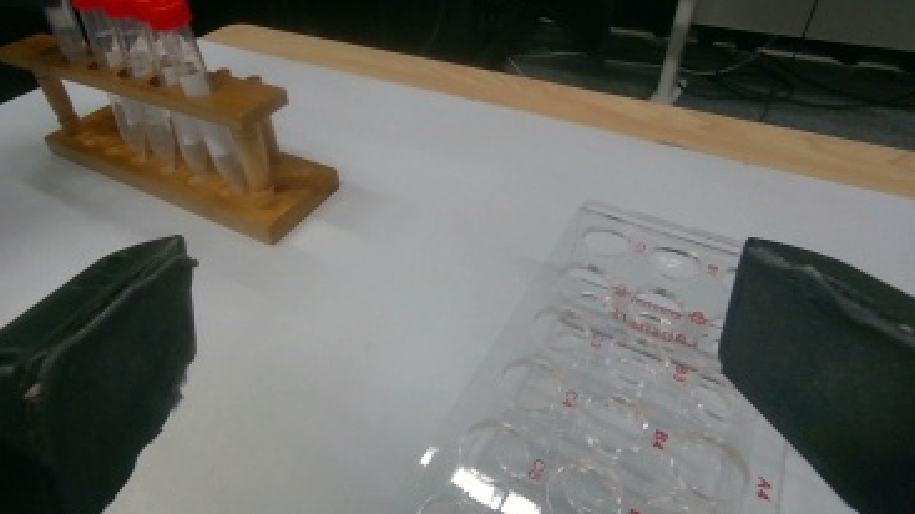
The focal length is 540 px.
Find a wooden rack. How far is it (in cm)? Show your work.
Location: (292, 183)
Opposite edges: (1, 50), (332, 190)
Size in pixels = sqrt((332 - 1)^2 + (190 - 50)^2) = 359 px
Real size: about 25.2 cm
Depth = focal length * real size / size in pixels = 540 * 25.2 / 359 = 37.9 cm
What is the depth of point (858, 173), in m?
0.363
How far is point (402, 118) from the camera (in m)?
0.431
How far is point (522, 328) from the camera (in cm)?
17.6
